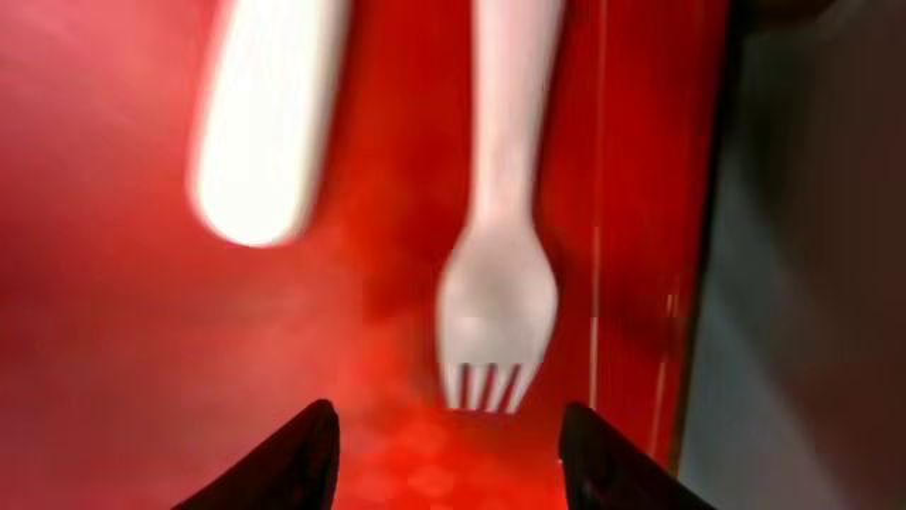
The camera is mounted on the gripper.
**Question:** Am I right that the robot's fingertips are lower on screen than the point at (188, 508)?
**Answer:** No.

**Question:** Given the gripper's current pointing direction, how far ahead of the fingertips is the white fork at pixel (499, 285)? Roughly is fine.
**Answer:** About 2 centimetres.

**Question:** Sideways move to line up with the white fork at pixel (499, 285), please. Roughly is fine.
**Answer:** That's 1 centimetre right.

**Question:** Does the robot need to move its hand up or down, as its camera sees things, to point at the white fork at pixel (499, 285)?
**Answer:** Up, in its own frame.

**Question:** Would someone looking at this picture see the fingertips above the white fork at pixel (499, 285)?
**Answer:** No.

